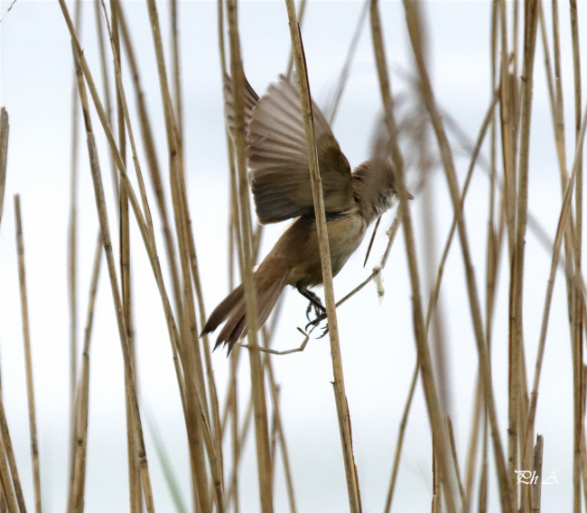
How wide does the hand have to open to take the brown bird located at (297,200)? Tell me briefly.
I'd say 7.6 cm.
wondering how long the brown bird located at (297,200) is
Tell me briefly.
That's around 14.0 cm.
